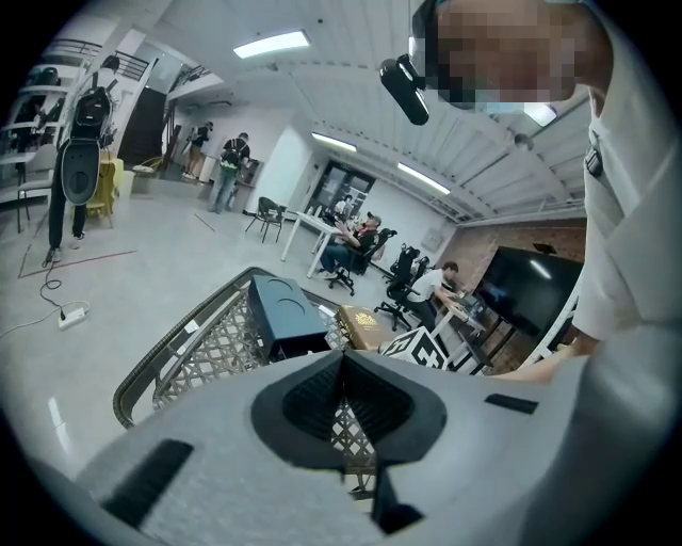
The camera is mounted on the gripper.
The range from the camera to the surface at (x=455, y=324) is 2.17 m.
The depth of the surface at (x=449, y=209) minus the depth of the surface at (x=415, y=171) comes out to 1.07 m.
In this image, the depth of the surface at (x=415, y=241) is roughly 4.40 m.
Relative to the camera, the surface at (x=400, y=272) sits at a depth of 2.24 m.
